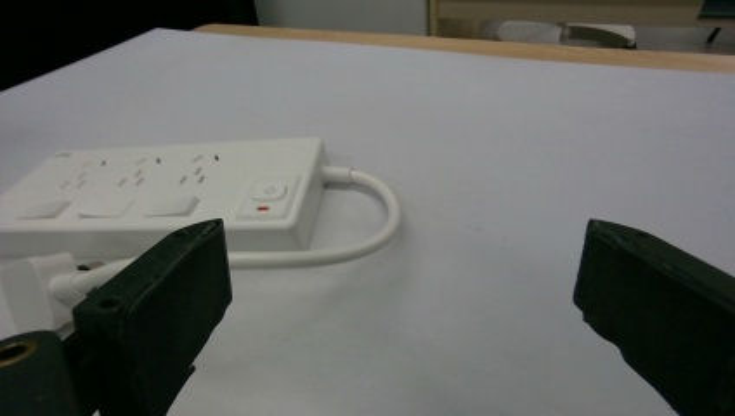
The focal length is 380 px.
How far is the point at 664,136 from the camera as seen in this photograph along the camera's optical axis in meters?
0.249

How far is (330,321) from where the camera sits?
177mm

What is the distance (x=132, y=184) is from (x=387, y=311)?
18.3 cm

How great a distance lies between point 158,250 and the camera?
7.6 centimetres

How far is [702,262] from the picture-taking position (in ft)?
0.228

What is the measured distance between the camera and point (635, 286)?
74 mm

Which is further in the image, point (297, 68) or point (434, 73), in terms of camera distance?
point (297, 68)

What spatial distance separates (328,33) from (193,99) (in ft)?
0.840

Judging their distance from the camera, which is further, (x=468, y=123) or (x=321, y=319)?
(x=468, y=123)

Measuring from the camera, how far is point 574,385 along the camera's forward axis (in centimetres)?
14.3

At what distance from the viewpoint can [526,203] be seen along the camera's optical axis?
0.218m

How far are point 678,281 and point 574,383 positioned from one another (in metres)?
0.098

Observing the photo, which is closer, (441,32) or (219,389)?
(219,389)

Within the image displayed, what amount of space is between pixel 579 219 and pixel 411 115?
15.7 centimetres

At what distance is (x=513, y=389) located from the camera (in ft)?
0.474

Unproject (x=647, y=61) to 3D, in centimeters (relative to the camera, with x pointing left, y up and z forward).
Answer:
(-27.2, 14.2, 36.2)

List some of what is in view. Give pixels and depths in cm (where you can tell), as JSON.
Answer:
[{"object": "strip", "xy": [163, 193], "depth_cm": 22.8}, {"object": "cord", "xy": [392, 215]}]

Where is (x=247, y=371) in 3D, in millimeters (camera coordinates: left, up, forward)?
(52, -71, 163)
